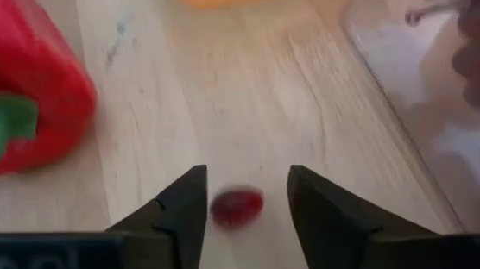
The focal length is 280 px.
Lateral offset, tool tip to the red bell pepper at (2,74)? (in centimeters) left 7.9
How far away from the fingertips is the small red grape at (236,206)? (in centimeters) 1.8
